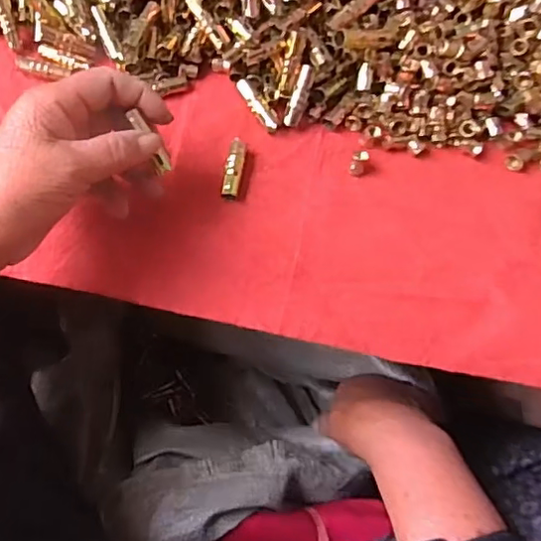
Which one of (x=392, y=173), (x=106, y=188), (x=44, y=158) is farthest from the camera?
(x=392, y=173)

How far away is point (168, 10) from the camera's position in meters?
0.37

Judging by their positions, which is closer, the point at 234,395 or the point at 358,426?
the point at 358,426

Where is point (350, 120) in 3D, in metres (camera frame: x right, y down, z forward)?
(0.050, -0.101, 0.396)

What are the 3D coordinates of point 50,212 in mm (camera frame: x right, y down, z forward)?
(-108, -28, 267)

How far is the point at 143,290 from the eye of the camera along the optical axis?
0.35m

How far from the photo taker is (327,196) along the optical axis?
0.38 metres

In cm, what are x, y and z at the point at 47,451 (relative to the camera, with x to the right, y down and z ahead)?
(-18.0, 14.4, 45.3)

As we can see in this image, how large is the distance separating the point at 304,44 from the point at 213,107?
70 mm

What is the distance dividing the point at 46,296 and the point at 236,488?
232 millimetres

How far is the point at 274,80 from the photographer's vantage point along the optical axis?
389 millimetres

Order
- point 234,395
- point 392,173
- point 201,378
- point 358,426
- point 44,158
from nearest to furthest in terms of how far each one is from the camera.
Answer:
point 44,158, point 392,173, point 358,426, point 234,395, point 201,378

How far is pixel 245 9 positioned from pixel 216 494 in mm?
366

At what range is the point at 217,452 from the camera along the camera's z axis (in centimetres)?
51.5

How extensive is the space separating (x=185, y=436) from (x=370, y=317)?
26.0 cm

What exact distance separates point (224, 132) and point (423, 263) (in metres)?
0.15

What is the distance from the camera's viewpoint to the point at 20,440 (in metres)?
0.43

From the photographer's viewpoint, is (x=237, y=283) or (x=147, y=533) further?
(x=147, y=533)

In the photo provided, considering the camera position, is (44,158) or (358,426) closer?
(44,158)

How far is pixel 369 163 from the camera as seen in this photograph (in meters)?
0.39

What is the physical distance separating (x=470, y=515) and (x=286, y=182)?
227 mm

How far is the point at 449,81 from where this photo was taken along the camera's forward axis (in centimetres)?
38.9

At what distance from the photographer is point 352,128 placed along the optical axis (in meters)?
0.40
